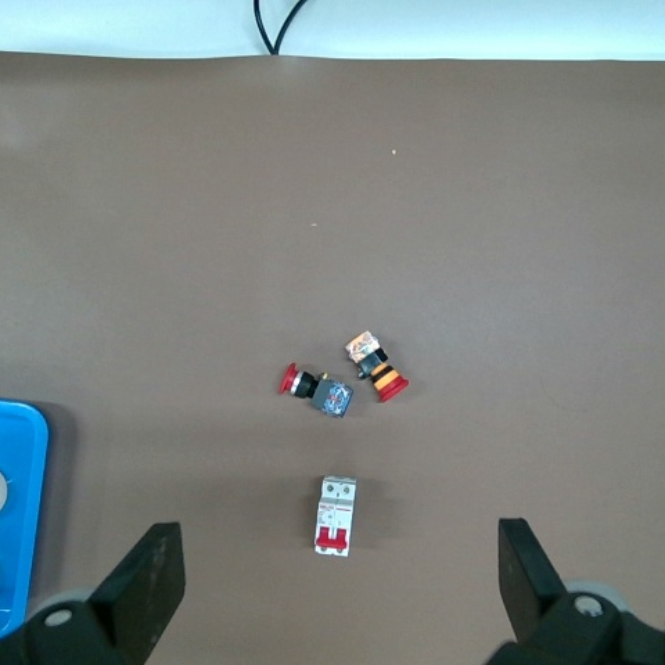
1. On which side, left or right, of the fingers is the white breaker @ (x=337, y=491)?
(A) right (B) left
B
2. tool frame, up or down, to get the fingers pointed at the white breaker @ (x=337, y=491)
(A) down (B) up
A
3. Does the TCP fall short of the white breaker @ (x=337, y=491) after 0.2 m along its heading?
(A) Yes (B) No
A
